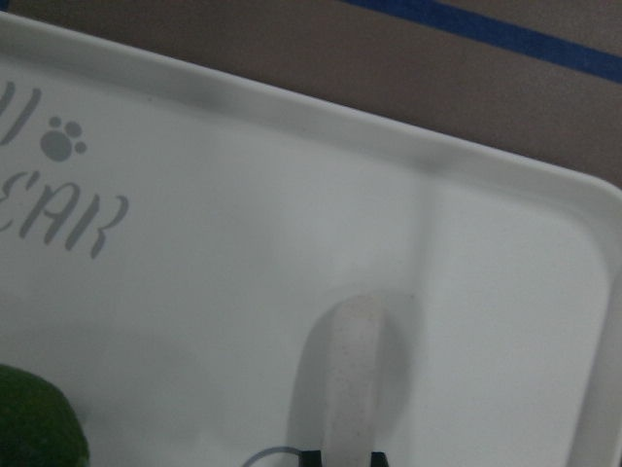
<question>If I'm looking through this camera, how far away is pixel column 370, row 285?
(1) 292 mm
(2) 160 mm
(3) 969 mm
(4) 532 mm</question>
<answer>(2)</answer>
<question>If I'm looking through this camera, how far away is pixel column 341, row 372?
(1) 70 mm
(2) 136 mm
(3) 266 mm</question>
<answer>(2)</answer>
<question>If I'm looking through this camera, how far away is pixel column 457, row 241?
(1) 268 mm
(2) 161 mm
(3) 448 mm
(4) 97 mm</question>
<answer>(2)</answer>
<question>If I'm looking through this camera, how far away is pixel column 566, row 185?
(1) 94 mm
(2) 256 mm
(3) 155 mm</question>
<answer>(3)</answer>
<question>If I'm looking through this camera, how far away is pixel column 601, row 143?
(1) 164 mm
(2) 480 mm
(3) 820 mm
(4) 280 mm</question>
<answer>(1)</answer>
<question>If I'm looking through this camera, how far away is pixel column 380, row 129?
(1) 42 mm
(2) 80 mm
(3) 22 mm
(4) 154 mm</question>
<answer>(4)</answer>
